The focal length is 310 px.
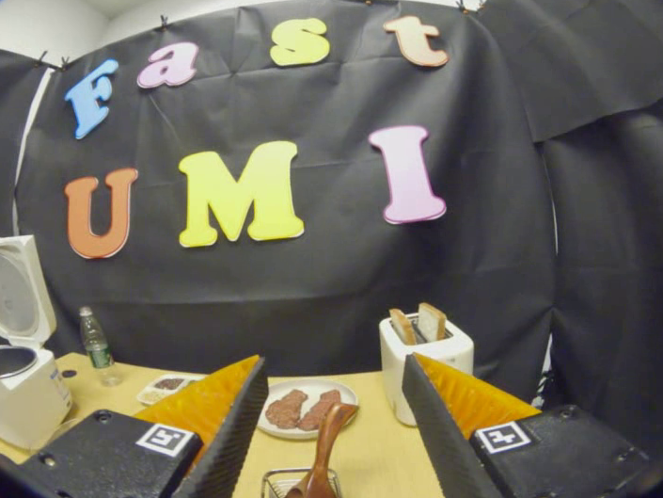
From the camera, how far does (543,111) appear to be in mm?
663

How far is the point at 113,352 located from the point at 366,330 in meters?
0.804

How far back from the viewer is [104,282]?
2.436ft

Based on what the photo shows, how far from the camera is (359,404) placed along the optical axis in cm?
50.3

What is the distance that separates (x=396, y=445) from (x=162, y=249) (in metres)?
0.800

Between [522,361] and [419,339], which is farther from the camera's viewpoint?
[522,361]

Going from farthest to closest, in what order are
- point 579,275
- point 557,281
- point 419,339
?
1. point 557,281
2. point 579,275
3. point 419,339

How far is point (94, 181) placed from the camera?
75.8cm

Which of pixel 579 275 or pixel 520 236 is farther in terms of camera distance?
pixel 520 236

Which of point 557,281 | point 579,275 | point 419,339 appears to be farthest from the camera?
point 557,281

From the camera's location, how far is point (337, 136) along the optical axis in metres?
0.801

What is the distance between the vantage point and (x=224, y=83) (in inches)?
31.59

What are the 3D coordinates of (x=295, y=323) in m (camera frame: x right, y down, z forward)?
(-0.095, 0.225, 0.781)

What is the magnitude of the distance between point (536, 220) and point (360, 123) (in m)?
0.614

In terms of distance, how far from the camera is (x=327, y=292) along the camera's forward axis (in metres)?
0.781

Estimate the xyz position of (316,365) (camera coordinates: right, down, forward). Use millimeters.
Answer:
(-41, 366, 781)

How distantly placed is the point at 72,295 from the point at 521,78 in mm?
1711

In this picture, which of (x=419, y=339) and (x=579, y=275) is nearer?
(x=419, y=339)

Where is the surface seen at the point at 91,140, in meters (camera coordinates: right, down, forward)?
(-0.856, -0.432, 0.757)

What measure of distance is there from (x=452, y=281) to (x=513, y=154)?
18.60 inches

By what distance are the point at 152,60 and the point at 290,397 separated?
4.251 feet

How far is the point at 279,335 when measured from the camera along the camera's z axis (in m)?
0.781

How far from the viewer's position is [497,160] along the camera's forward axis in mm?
763
